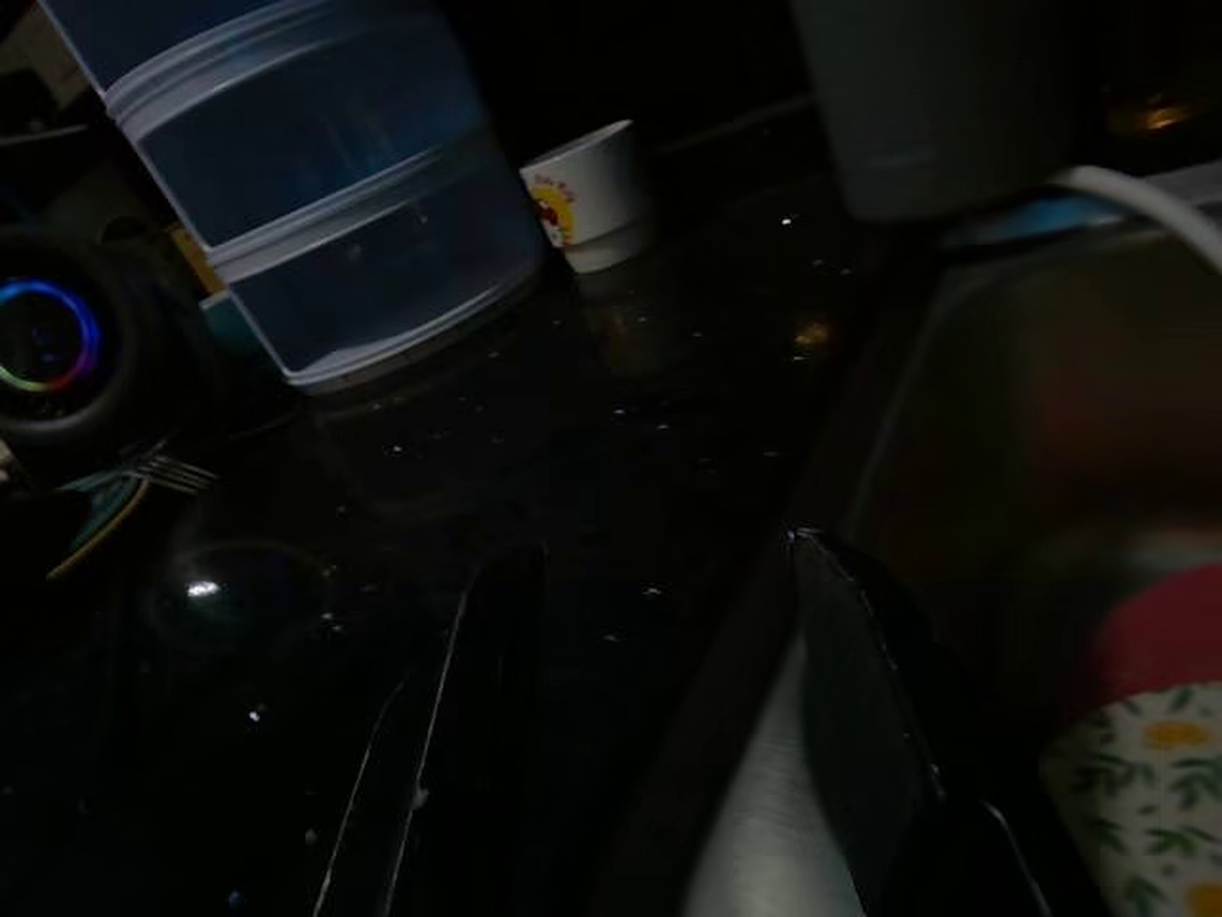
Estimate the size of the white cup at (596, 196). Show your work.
Actual span ≈ 8.5 cm
Edge pixels: (573, 142), (623, 260)
Span in the image = √((623 - 573)² + (260 - 142)²) = 128 px
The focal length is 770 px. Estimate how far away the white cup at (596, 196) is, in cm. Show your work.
Distance from the camera = focal length · actual span / span in the image = 770 · 8.5 / 128 = 51.1 cm
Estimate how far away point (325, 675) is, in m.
0.243
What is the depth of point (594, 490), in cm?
28.1
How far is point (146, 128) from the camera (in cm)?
49.4
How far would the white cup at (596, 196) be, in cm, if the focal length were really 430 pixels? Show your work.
Distance from the camera = focal length · actual span / span in the image = 430 · 8.5 / 128 = 28.6 cm
